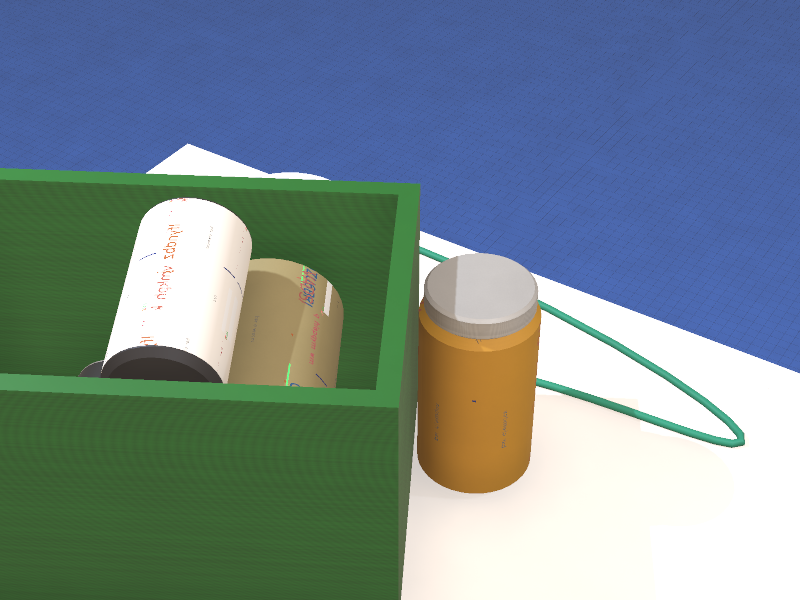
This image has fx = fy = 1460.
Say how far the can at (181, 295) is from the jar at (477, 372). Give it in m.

0.18

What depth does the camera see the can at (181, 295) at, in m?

0.78

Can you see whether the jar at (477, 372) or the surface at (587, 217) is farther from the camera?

surface at (587, 217)

